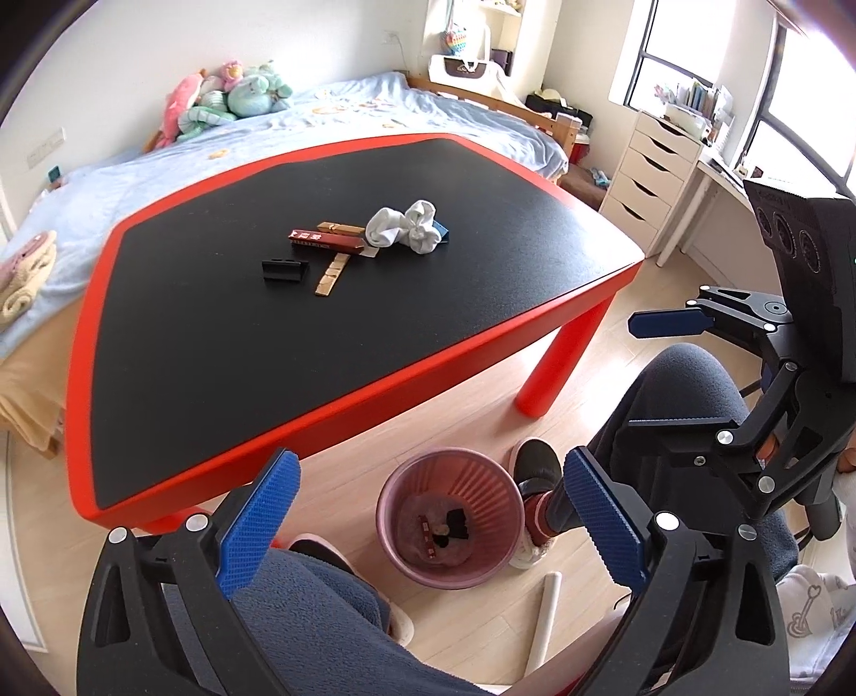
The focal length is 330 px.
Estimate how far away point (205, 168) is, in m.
0.581
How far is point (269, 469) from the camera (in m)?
0.091
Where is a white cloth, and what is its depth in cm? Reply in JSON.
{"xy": [411, 228], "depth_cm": 29.4}
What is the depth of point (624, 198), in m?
1.263
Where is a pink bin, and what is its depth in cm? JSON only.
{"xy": [465, 474], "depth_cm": 52.5}
